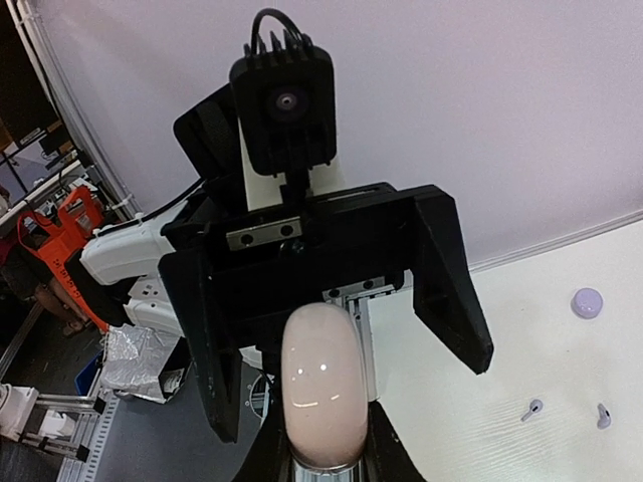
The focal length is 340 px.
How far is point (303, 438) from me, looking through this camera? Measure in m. roughly 0.07 m
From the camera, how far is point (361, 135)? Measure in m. roughly 0.47 m
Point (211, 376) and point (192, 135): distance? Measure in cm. roughly 17 cm
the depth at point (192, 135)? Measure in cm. roughly 21 cm
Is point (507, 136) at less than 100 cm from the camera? yes
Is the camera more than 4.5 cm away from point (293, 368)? yes
